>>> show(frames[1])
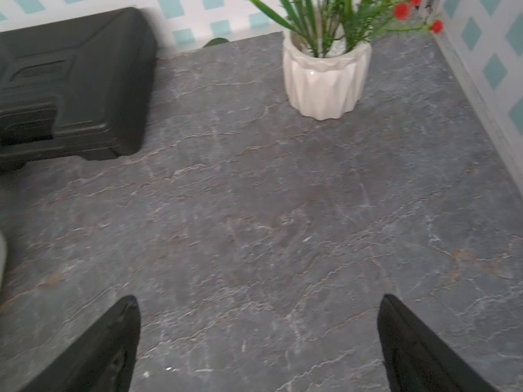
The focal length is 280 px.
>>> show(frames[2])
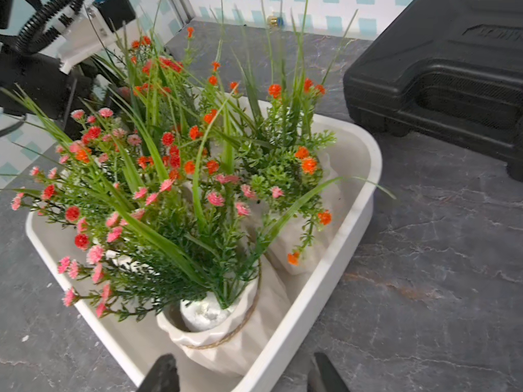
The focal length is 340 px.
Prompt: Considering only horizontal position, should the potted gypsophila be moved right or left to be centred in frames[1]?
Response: left

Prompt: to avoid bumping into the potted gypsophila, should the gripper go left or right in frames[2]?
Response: right

